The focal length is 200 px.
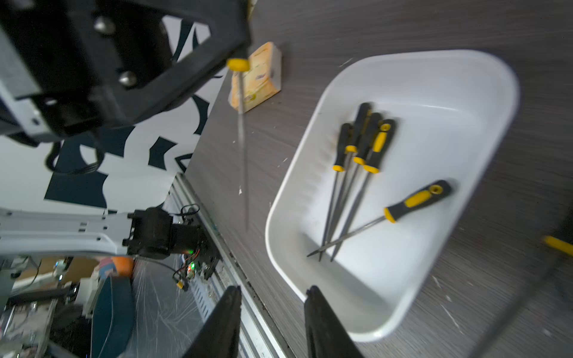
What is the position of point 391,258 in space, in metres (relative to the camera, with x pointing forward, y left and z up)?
(0.209, -0.120, -0.076)

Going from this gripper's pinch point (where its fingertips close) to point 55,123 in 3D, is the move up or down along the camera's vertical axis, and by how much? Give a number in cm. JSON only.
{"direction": "up", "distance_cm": 7.6}

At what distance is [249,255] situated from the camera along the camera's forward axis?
1.208 ft

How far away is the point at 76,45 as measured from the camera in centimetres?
9.2

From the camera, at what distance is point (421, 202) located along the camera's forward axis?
0.189 metres

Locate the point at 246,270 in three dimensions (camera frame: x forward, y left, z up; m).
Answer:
(0.365, 0.055, -0.153)

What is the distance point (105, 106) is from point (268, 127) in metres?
0.337

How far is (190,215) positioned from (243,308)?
28.9 centimetres

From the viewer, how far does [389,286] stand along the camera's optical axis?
0.667 feet

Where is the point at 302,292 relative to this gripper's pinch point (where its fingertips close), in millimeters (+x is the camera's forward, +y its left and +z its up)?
(109, -25, -56)

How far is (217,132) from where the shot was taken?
0.585 metres

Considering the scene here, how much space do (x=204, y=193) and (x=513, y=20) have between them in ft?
1.921

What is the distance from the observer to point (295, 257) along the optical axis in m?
0.259

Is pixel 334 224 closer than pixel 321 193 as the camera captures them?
Yes

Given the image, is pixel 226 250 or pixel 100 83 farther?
pixel 226 250

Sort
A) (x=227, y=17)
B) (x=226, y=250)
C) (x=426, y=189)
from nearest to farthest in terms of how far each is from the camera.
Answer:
(x=227, y=17) → (x=426, y=189) → (x=226, y=250)

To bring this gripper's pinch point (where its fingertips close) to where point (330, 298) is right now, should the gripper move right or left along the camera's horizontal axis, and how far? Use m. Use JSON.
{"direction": "right", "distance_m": 0.057}

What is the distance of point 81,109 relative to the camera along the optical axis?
0.340 feet

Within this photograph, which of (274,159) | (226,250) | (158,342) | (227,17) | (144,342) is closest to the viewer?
(227,17)

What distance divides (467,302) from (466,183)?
0.342 ft

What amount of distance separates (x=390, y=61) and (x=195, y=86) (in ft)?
0.630

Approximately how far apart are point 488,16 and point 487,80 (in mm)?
125

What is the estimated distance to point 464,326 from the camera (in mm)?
166

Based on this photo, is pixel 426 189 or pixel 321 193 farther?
pixel 321 193

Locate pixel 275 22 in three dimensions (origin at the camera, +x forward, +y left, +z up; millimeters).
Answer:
(505, 4, 372)

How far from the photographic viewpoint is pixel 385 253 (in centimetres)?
21.4

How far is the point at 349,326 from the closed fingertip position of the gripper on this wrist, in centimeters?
11.6
